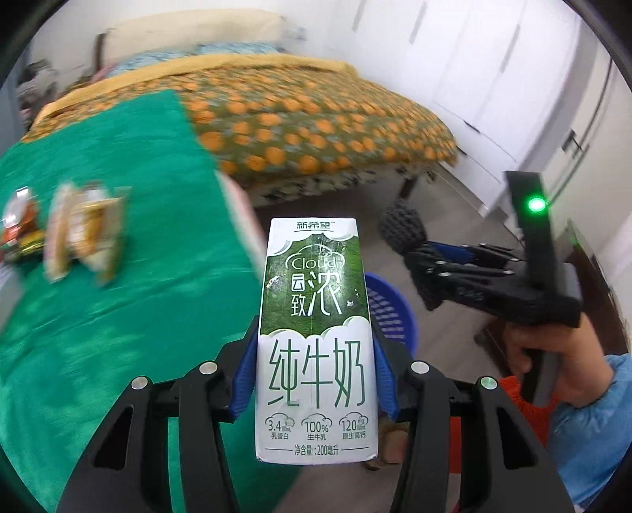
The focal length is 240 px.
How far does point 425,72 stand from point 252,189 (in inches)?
71.43

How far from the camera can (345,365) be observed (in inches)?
3.55

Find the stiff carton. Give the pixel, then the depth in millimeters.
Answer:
(316,336), 97 millimeters

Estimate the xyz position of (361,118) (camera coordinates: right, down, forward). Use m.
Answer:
(0.134, -0.441, 0.634)

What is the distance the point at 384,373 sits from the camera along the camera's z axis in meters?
0.081

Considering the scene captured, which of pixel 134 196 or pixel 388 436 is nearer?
pixel 134 196

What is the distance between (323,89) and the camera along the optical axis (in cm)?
70.2

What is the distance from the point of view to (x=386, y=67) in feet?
5.013

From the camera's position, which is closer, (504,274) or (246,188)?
(504,274)

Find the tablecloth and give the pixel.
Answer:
(122, 279)

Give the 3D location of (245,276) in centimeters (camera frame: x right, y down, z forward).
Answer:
(-5.7, 1.0, 18.8)

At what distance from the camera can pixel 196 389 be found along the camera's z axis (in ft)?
0.199

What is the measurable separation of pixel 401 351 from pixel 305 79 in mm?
1026

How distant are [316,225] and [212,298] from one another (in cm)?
10.2

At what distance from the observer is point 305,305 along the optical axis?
0.104 m

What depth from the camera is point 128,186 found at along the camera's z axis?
9.09 inches

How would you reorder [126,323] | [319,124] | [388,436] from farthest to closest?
[319,124], [388,436], [126,323]

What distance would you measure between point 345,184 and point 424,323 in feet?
1.883

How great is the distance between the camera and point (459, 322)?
820 millimetres
